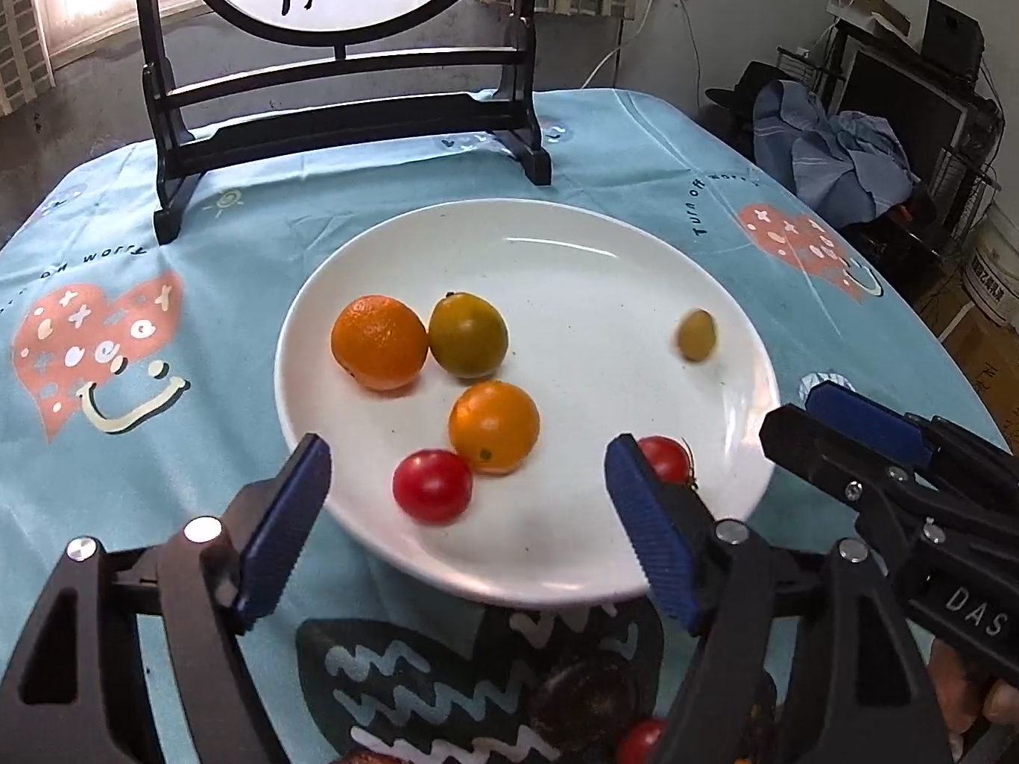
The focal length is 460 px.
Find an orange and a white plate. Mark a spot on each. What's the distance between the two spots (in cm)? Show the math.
Orange: pixel (376, 338), depth ≈ 19.9 cm
White plate: pixel (592, 298), depth ≈ 28.1 cm
Gap in the image plane ≈ 12.0 cm
Depth gap = 28.1 - 19.9 = 8.2 cm
Straight-line distance = sqrt(gap in the image plane^2 + depth gap^2) = sqrt(12.0^2 + 8.2^2) = 14.5 cm
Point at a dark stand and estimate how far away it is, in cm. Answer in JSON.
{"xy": [509, 116], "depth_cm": 42.2}
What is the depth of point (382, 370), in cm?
20.3
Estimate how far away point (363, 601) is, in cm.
15.3
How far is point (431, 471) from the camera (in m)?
0.17
